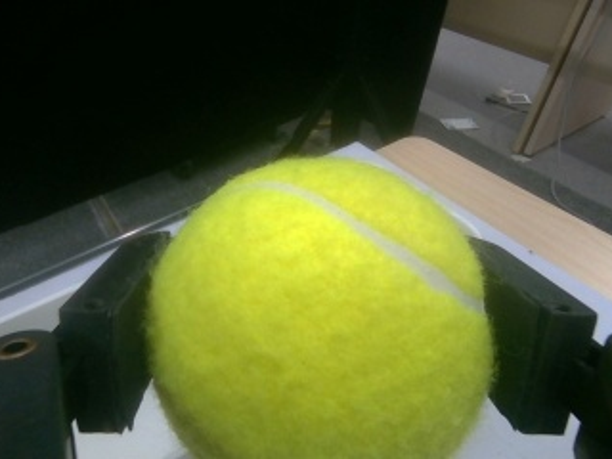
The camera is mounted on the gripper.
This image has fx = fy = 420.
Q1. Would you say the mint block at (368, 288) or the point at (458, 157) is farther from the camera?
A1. not in frame

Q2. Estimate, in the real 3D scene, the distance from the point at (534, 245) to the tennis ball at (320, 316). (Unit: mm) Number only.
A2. 371

